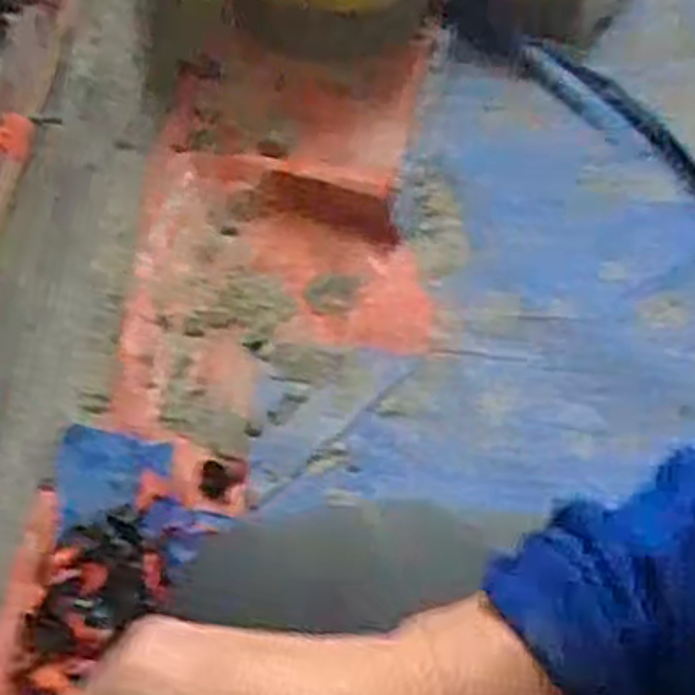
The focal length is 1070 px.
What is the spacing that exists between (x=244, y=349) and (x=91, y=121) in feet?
0.910

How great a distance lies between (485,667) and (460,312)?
765 mm

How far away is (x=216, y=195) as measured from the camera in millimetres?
1133

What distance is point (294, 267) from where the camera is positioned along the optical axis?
1104mm

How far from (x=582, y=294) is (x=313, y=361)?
0.281 m

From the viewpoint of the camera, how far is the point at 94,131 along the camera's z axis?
1055mm

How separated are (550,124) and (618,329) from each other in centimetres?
30.6

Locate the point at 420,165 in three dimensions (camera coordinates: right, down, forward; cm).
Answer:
(7.9, -20.3, 118.9)

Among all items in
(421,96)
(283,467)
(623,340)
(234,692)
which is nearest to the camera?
(234,692)

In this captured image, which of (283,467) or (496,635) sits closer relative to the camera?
(496,635)

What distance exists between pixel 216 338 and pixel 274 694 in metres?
0.768

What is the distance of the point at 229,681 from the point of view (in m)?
0.290

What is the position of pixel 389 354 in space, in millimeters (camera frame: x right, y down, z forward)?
(39, 6, 1018)

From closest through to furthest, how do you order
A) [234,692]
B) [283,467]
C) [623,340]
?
[234,692] < [283,467] < [623,340]

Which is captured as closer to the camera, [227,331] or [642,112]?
[227,331]

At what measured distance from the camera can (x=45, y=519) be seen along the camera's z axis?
2.850 ft

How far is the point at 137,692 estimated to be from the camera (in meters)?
0.284

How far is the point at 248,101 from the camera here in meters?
1.308

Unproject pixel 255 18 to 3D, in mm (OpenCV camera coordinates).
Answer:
(-114, -406, 1302)

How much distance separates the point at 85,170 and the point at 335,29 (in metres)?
0.437

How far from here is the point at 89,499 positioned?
0.887 m

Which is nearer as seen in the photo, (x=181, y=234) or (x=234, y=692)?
(x=234, y=692)

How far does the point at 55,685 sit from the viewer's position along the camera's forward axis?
30.57 inches
